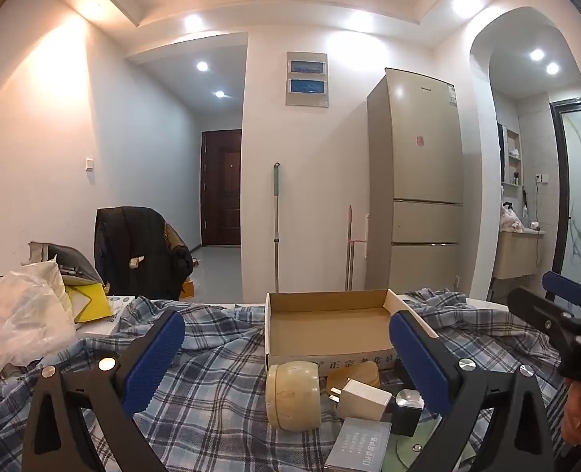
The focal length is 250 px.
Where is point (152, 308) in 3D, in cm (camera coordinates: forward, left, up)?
(40.1, 26.1, -13.6)

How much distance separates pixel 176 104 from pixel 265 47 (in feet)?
6.709

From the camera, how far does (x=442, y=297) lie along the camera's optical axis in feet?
1.431

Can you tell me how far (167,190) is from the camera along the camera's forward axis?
2.999m

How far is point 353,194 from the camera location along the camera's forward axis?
1740 millimetres

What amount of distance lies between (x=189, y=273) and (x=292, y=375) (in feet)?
4.501

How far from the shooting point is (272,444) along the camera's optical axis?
16.9 cm

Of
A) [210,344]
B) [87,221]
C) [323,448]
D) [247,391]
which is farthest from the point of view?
[87,221]

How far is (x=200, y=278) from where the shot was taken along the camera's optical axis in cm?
268.8

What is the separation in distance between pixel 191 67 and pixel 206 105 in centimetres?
141.9

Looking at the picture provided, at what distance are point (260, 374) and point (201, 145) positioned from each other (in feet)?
15.131

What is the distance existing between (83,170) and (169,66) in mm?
1570

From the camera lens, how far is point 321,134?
66.10 inches

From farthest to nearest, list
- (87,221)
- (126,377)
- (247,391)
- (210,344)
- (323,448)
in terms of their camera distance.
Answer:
(87,221) → (210,344) → (247,391) → (323,448) → (126,377)

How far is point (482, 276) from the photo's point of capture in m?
1.422

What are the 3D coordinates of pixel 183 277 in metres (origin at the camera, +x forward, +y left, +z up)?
(1.415, 0.662, -0.258)

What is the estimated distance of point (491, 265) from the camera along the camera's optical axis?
1.410 metres

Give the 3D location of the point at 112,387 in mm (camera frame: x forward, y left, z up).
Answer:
(47, 51, -44)

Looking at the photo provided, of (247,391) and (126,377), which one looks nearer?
(126,377)

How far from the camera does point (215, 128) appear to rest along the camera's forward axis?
4.117 meters

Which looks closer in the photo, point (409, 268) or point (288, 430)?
point (288, 430)

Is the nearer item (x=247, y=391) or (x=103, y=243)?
(x=247, y=391)

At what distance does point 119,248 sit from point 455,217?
6.709 ft
